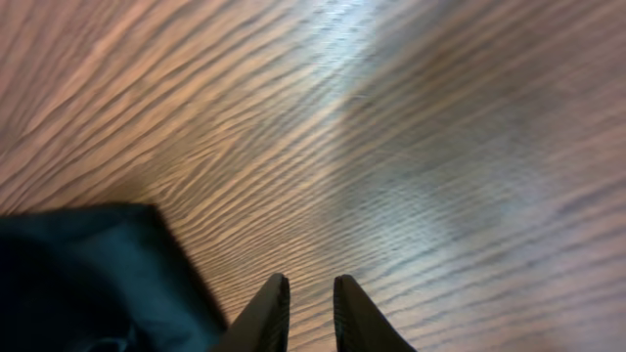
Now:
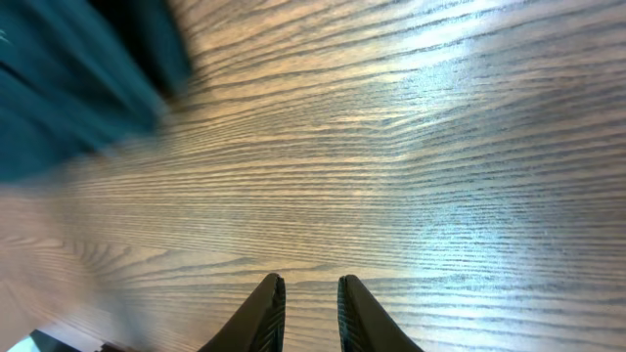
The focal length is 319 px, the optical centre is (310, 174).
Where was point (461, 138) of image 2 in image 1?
[216, 187]
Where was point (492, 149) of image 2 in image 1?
[240, 187]
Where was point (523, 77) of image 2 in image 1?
[224, 128]
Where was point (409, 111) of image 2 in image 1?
[172, 179]
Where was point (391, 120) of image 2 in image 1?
[165, 191]
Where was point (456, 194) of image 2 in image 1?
[241, 231]
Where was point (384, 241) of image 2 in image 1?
[222, 289]
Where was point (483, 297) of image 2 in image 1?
[313, 307]
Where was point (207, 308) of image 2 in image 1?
out of view
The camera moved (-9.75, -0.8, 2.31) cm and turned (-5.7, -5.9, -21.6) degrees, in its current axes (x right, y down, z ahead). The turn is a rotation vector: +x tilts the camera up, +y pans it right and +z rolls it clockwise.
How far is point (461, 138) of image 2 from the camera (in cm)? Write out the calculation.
Same point in image 1: (216, 187)
Lens distortion: small
With the camera's turn undone = (216, 187) rotated by (5.7, 5.9, 21.6) degrees = (257, 127)
Shift in x = 257 - 461 = -204 px
Pixels from centre = 257 - 310 = -53 px
Depth = (focal length · move right - pixels from centre · move ahead) / shift = (319 · (-9.75) - (-53) · 2.31) / (-204) = (-3110.25 - (-122.43)) / (-204) = -2987.82 / (-204) = 14.6 cm
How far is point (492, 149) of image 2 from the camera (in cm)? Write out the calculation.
Same point in image 1: (240, 187)
Lens distortion: small
With the camera's turn undone = (240, 187) rotated by (5.7, 5.9, 21.6) degrees = (279, 136)
Shift in x = 279 - 492 = -213 px
Pixels from centre = 279 - 310 = -31 px
Depth = (focal length · move right - pixels from centre · move ahead) / shift = (319 · (-9.75) - (-31) · 2.31) / (-213) = (-3110.25 - (-71.61)) / (-213) = -3038.64 / (-213) = 14.3 cm
